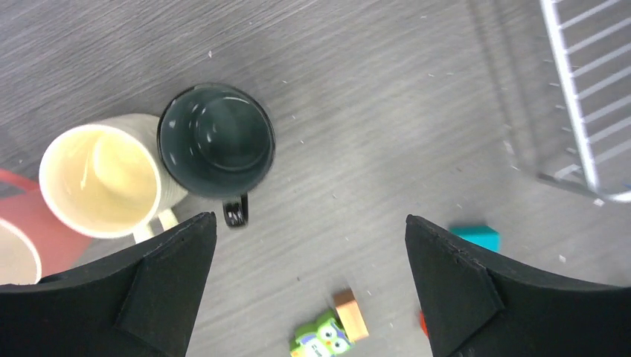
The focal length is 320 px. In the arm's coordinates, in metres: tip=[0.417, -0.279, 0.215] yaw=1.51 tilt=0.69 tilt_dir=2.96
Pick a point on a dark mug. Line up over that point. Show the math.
Dark mug: at (216, 132)
Going straight down, the gripper lands at: (293, 161)
Gap right in the image ≈ -0.078 m
Gap up in the image ≈ 0.032 m
Image right, in the arm's axes = (cos(yaw), sin(yaw)) = (cos(1.51), sin(1.51)) = (0.061, 0.998)
Image up, in the arm's axes = (-sin(yaw), cos(yaw)) = (-0.998, 0.061)
Move = gap right × image right + gap up × image up = -0.078 × (0.061, 0.998) + 0.032 × (-0.998, 0.061) = (-0.037, -0.076) m
New position = tip + move = (0.417, -0.279) + (-0.037, -0.076) = (0.380, -0.355) m
Length of the move = √((-0.037)² + (-0.076)²) = 0.085 m
Already lined up (within 0.02 m)? 0.085 ≥ 0.02, so no
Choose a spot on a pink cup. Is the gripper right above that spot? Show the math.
Pink cup: at (42, 245)
Going straight down, the gripper lands at: (293, 161)
Gap right in the image ≈ -0.195 m
Gap up in the image ≈ -0.050 m
Image right, in the arm's axes = (cos(yaw), sin(yaw)) = (cos(1.51), sin(1.51)) = (0.061, 0.998)
Image up, in the arm's axes = (-sin(yaw), cos(yaw)) = (-0.998, 0.061)
Move = gap right × image right + gap up × image up = -0.195 × (0.061, 0.998) + (-0.050) × (-0.998, 0.061) = (0.038, -0.198) m
New position = tip + move = (0.417, -0.279) + (0.038, -0.198) = (0.455, -0.477) m
Length of the move = √(0.038² + (-0.198)²) = 0.202 m
Lined up (within 0.02 m)? 0.202 ≥ 0.02, so no
